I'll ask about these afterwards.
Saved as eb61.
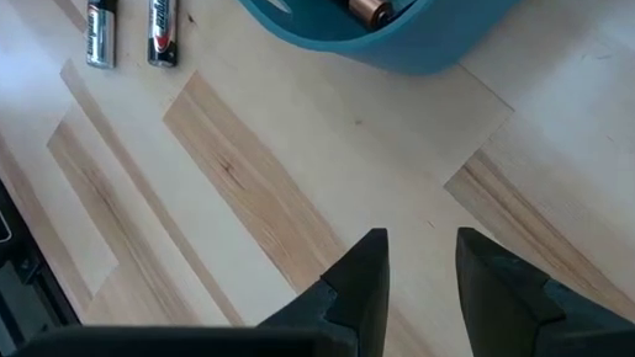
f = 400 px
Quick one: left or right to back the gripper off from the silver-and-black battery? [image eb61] right
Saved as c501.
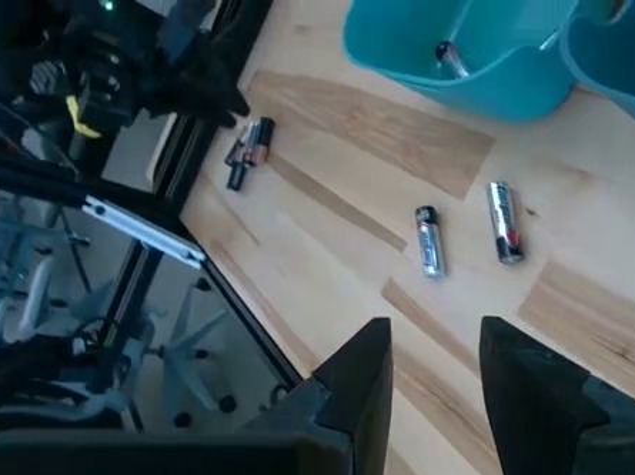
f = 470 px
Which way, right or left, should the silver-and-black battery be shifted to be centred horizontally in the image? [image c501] left
